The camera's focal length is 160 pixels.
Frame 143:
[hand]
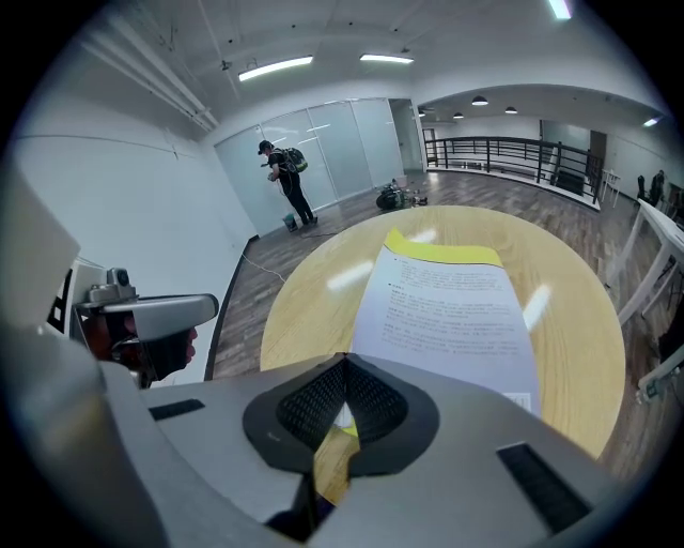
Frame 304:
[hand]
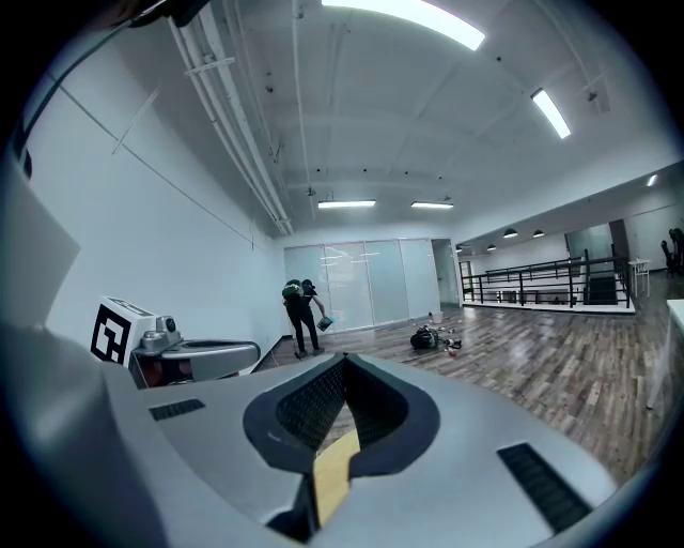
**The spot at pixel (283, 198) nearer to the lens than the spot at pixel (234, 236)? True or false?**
False

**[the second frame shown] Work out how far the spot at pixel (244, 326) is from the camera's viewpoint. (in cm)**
Approx. 209 cm

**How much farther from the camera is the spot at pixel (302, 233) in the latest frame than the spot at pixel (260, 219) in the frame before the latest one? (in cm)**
68 cm

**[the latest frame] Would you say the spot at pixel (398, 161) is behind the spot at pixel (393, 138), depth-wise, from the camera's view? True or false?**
True

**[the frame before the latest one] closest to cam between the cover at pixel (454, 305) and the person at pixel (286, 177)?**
The cover

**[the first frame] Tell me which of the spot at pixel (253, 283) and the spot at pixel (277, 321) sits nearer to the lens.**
The spot at pixel (277, 321)

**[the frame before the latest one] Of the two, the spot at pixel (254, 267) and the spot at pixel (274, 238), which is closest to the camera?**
The spot at pixel (254, 267)

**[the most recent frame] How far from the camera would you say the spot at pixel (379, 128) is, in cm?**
Approx. 217 cm

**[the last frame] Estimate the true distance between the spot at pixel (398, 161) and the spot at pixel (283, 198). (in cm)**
Approx. 270 cm

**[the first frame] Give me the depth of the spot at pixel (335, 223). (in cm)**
Approx. 273 cm

